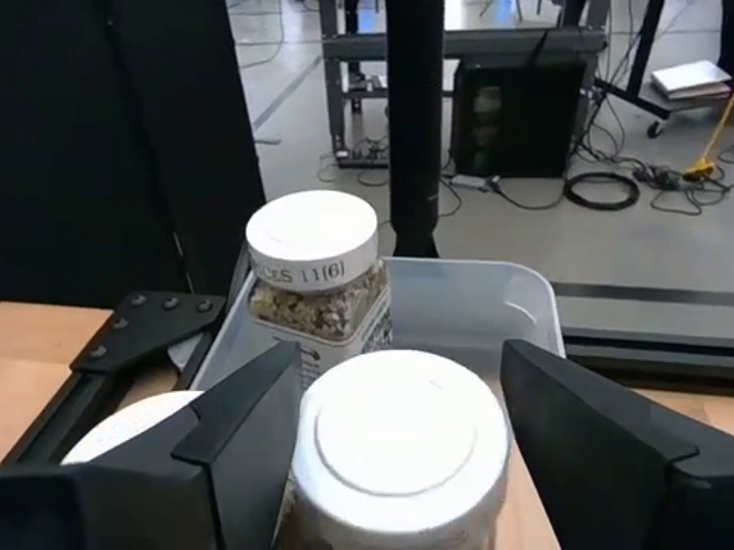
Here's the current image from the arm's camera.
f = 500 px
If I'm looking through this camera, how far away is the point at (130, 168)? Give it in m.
That's 1.03 metres.
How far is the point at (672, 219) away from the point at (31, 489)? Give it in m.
Somewhere around 2.23 metres.
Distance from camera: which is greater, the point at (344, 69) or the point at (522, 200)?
The point at (344, 69) is the farther one.
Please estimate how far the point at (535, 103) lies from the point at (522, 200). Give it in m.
The distance is about 0.40 metres.
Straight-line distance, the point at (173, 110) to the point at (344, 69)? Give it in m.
Estimated: 1.72 metres.
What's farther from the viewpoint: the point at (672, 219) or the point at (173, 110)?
I'd go with the point at (672, 219).
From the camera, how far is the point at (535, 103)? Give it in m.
Roughly 2.05 metres from the viewpoint.
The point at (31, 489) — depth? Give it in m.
Roughly 0.03 metres.
